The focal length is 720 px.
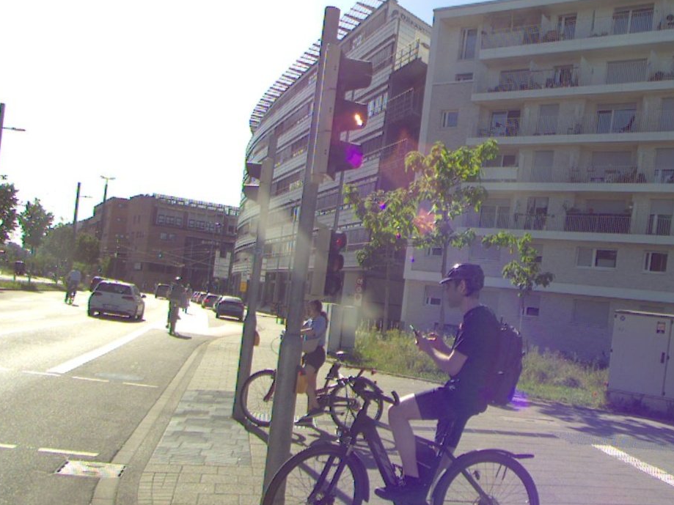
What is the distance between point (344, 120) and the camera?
190 inches

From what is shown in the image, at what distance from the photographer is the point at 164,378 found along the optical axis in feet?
42.3

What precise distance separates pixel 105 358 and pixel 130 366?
49.6 inches

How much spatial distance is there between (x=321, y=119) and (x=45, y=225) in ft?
183

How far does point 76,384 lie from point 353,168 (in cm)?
757

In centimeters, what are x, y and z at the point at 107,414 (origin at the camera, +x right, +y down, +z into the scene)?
(-266, 186, 889)

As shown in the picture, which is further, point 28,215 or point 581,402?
point 28,215

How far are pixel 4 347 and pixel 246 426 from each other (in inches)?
312

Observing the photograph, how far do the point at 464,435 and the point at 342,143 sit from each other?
206 centimetres

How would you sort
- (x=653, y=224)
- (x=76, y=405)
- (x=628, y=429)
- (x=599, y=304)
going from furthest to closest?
1. (x=599, y=304)
2. (x=653, y=224)
3. (x=628, y=429)
4. (x=76, y=405)

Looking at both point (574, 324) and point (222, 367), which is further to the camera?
point (574, 324)

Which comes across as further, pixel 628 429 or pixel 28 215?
pixel 28 215

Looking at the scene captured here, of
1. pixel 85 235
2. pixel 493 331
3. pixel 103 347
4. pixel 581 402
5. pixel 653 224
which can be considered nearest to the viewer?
pixel 493 331

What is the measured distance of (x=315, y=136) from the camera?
5.13 meters

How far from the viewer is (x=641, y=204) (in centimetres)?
3892

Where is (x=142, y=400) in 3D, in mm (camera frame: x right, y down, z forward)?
(-2633, 1986, 10350)

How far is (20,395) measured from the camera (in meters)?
9.46

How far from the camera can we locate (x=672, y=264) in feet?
122

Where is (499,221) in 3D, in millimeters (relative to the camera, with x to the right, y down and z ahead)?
(10064, -1822, 43799)

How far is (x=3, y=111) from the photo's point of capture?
43.1m

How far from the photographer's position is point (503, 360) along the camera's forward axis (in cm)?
437

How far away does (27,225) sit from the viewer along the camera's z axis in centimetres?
5588

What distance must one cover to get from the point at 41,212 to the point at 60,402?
50.3 m
